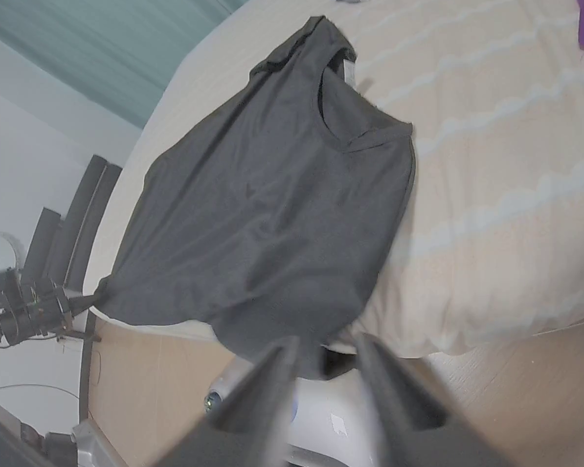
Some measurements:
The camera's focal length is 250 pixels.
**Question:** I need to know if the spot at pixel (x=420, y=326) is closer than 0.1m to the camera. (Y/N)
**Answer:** N

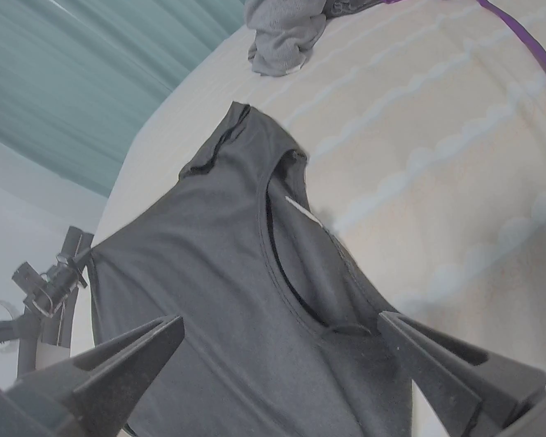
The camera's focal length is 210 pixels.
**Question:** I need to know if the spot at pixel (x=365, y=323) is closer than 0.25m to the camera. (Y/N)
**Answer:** Y

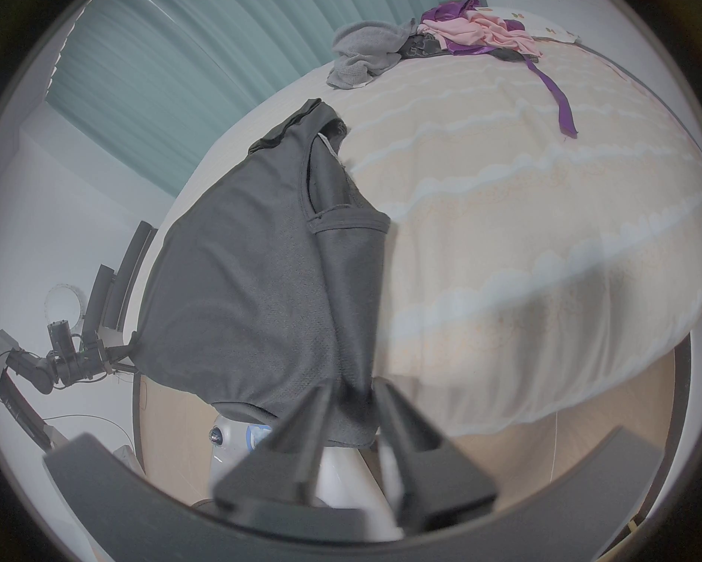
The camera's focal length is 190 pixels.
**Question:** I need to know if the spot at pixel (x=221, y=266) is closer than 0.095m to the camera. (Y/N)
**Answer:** N

